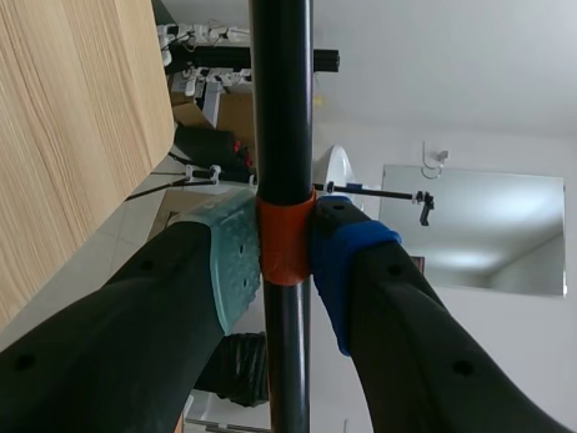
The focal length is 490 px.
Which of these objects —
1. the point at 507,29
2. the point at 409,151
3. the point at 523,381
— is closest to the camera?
the point at 507,29

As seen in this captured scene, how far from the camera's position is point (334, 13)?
1817mm

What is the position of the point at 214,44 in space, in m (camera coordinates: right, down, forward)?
(-0.281, -0.657, 1.864)

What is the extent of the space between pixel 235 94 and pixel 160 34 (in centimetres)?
63.3

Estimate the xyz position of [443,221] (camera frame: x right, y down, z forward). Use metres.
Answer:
(0.799, 0.025, 2.458)

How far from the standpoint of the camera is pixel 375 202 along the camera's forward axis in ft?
8.289

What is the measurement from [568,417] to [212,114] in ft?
7.095

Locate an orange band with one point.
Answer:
[286, 245]

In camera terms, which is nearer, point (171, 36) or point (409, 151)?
point (171, 36)

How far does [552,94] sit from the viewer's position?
6.703ft

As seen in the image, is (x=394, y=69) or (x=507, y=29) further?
(x=394, y=69)

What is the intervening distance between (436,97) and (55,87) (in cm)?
207.3

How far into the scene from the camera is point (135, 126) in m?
0.576

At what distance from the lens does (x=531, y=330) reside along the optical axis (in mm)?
2260

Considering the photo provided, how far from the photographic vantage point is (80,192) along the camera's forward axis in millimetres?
495

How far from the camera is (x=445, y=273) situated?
2.418 metres

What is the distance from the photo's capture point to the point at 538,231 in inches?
92.44

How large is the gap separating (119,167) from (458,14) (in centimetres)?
154.0
